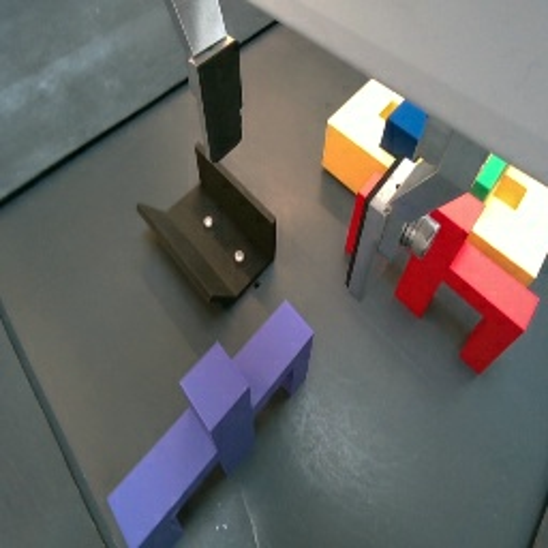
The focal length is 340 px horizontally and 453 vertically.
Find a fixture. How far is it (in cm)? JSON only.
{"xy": [210, 236], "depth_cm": 36.8}
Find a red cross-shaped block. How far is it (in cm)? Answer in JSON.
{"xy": [461, 279], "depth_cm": 27.4}
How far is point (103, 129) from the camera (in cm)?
44.3
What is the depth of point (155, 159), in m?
0.431
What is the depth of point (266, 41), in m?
0.554
